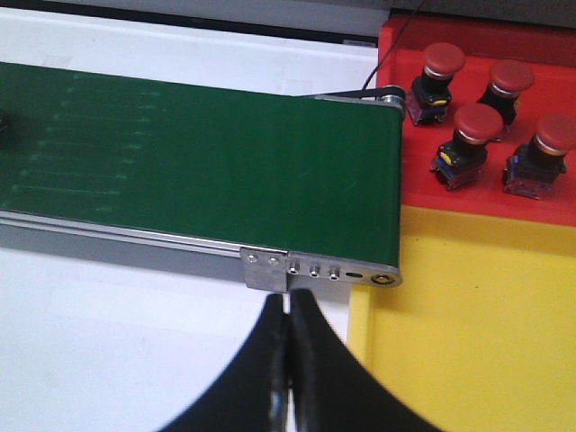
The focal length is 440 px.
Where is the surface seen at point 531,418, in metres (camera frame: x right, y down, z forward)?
(0.172, 0.149, 0.311)

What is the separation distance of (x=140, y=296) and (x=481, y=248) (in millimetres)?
288

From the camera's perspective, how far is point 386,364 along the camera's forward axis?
33.1cm

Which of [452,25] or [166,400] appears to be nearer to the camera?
[166,400]

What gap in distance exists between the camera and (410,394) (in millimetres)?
321

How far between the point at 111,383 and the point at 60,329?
62mm

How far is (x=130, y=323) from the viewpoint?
352 mm

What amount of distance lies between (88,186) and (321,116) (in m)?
0.19

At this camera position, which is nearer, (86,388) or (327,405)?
(327,405)

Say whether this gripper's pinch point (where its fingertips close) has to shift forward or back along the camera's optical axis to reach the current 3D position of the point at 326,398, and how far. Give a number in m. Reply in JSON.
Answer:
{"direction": "back", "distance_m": 0.049}

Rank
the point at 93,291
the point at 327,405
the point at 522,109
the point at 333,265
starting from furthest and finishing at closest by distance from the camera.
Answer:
the point at 522,109
the point at 93,291
the point at 333,265
the point at 327,405

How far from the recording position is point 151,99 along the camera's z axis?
382 mm

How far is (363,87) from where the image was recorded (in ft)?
1.48

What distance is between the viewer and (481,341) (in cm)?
33.9

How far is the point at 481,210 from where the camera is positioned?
366 mm

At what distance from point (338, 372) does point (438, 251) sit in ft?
1.08

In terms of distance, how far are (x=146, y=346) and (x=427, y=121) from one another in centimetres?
33.4

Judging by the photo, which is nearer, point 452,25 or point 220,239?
point 220,239

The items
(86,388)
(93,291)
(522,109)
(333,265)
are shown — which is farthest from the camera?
(522,109)

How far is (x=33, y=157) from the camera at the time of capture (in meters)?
0.35

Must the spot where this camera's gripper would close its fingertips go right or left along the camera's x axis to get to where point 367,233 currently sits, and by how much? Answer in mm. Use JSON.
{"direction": "right", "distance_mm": 55}

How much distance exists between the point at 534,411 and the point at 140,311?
29.9cm

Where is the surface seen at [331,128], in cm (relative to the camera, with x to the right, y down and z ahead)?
(3.8, -6.4, 36.6)

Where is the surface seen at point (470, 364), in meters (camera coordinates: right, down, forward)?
(0.137, 0.118, 0.331)

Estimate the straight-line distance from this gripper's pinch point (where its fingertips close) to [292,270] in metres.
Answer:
0.20

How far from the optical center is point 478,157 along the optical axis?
1.255 feet

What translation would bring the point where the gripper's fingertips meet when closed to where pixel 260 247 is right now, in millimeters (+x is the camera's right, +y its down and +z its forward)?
(-20, -3, 191)
